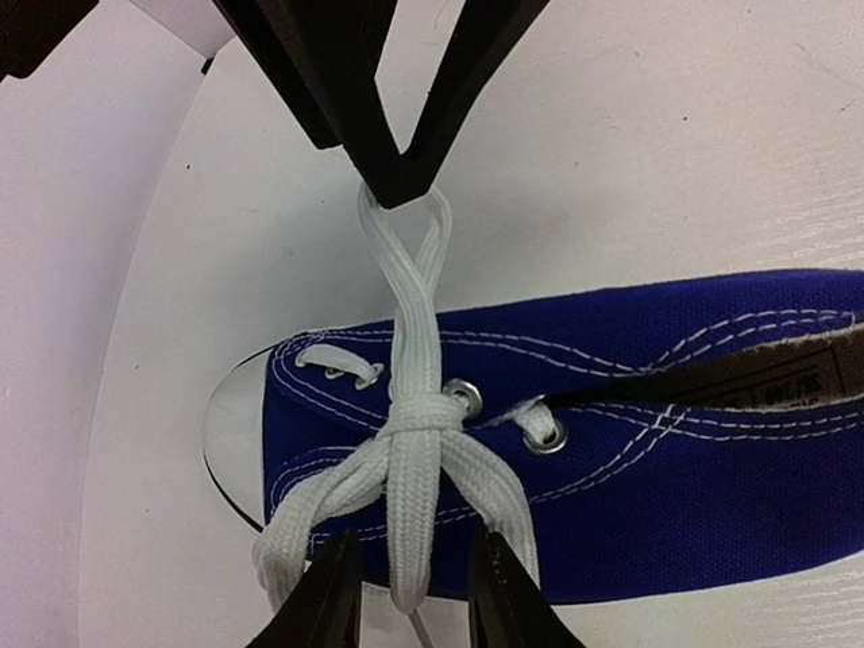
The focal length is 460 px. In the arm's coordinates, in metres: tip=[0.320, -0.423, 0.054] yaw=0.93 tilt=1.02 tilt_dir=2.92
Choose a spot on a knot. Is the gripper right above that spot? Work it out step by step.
Knot: pixel (419, 412)
Going straight down, the gripper lands at: (421, 548)
Gap right in the image ≈ 0.010 m
Gap up in the image ≈ 0.027 m
Image right, in the arm's axes = (cos(yaw), sin(yaw)) = (cos(0.93), sin(0.93)) = (0.598, 0.802)
Image up, in the arm's axes = (-sin(yaw), cos(yaw)) = (-0.802, 0.598)
Move = gap right × image right + gap up × image up = 0.010 × (0.598, 0.802) + 0.027 × (-0.802, 0.598) = (-0.016, 0.024) m
Goal = tip + move = (0.320, -0.423) + (-0.016, 0.024) = (0.304, -0.399) m
Distance to move = √((-0.016)² + 0.024²) = 0.029 m
Lined up (within 0.02 m)? 0.029 ≥ 0.02, so no
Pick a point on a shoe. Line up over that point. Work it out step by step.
Shoe: pixel (697, 459)
Going straight down, the gripper lands at: (421, 548)
Gap right in the image ≈ 0.060 m
Gap up in the image ≈ 0.013 m
Image right, in the arm's axes = (cos(yaw), sin(yaw)) = (cos(0.93), sin(0.93)) = (0.598, 0.802)
Image up, in the arm's axes = (-sin(yaw), cos(yaw)) = (-0.802, 0.598)
Move = gap right × image right + gap up × image up = 0.060 × (0.598, 0.802) + 0.013 × (-0.802, 0.598) = (0.025, 0.056) m
Goal = tip + move = (0.320, -0.423) + (0.025, 0.056) = (0.345, -0.367) m
Distance to move = √(0.025² + 0.056²) = 0.061 m
Already lined up (within 0.02 m)? 0.061 ≥ 0.02, so no
